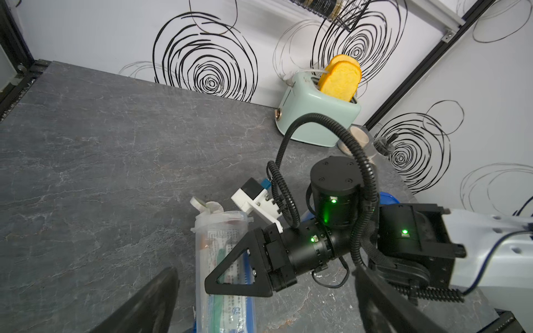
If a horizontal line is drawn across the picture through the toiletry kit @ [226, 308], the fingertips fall above it.
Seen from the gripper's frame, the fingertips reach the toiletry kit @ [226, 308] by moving 4.3 cm to the left, 13.8 cm down and 5.8 cm forward.
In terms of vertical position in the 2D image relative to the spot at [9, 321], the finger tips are further up.
